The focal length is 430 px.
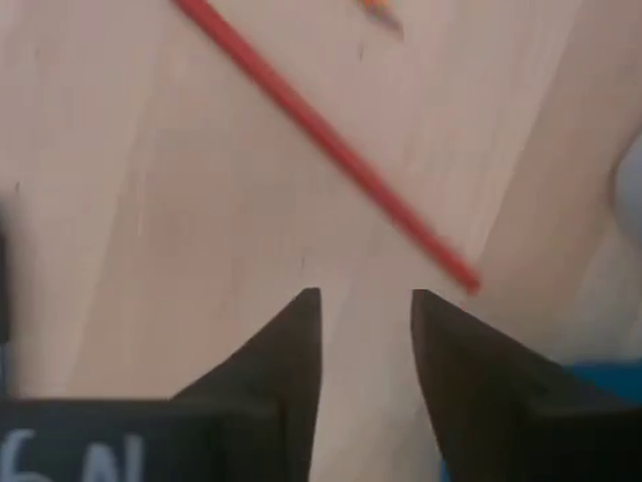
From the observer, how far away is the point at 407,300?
3.70 inches

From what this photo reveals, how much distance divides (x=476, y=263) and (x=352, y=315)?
2.23 inches

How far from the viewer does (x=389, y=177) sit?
6.64 inches

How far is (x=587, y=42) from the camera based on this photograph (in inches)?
6.61

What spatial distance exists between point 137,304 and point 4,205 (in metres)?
0.057

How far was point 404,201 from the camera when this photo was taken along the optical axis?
17.1 cm

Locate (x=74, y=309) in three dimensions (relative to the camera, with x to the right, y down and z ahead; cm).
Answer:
(-9.3, 2.6, 16.2)

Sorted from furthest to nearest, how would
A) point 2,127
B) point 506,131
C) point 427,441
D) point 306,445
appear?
point 427,441 > point 506,131 > point 2,127 > point 306,445

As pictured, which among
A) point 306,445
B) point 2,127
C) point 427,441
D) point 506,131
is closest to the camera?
point 306,445

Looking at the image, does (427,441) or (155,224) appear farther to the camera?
(427,441)

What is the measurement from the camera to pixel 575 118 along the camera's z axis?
0.174 m

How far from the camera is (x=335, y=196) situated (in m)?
0.167

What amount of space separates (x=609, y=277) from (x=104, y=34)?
224 mm

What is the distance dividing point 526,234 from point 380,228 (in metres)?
0.064

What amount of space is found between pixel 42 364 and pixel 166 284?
58 mm

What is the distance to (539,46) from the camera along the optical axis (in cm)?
16.6

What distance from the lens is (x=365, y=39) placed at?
0.512 ft

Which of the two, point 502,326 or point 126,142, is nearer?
point 126,142

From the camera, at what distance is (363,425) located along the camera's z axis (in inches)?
7.52

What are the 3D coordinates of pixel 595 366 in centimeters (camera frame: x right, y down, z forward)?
(12.5, 5.7, 19.6)

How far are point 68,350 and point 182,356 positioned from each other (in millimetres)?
43

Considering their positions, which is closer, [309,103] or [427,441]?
[309,103]

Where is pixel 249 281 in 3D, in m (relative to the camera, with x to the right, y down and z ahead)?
(-0.028, 0.016, 0.170)
